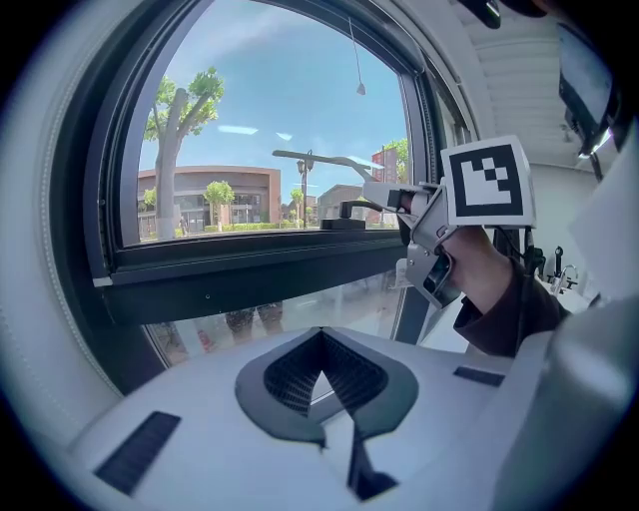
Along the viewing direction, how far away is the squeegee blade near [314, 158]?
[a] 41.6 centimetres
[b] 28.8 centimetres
[b]
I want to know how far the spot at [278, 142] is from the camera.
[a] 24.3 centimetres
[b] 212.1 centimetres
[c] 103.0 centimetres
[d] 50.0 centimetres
[a]
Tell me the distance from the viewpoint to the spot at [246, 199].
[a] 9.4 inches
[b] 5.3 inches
[a]
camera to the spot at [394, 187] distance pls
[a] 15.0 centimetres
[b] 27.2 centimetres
[a]
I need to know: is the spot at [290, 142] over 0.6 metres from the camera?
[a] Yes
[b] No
[b]
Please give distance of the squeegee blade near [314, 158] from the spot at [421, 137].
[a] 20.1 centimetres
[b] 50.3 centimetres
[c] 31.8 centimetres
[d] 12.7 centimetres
[b]
